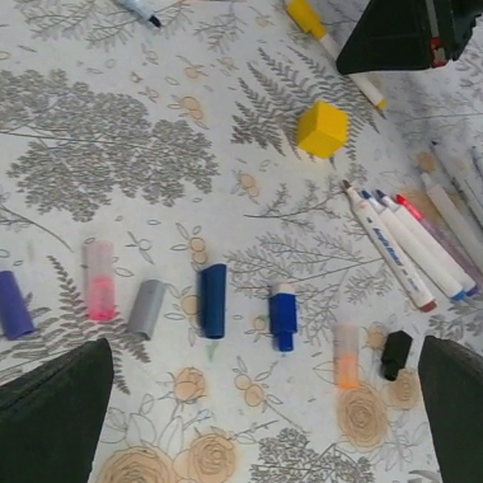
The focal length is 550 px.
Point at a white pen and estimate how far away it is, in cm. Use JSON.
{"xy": [366, 216], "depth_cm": 38.7}
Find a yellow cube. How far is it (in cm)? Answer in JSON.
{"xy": [324, 121], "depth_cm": 36.9}
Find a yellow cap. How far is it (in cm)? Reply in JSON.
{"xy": [303, 13], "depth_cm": 42.3}
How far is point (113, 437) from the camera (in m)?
0.26
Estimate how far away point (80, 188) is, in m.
0.29
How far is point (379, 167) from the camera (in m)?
0.42
